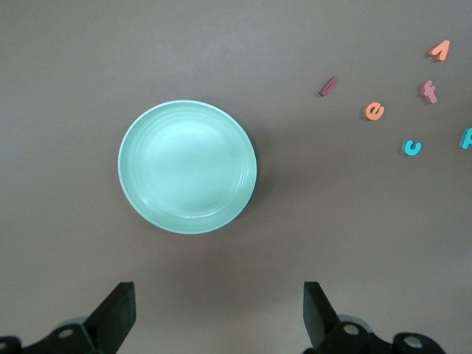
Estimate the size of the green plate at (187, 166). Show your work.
Actual span ≈ 19.7 cm
Opposite edges: (118, 167), (256, 167)
Span in the image = 256 - 118 = 138 px
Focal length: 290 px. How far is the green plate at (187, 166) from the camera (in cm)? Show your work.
Depth = focal length × actual span / span in the image = 290 × 19.7 / 138 = 41.4 cm
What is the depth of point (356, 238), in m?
0.479
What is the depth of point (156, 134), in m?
0.408
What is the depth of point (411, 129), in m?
0.429
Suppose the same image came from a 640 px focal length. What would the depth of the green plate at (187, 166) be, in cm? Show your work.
Depth = focal length × actual span / span in the image = 640 × 19.7 / 138 = 91.4 cm
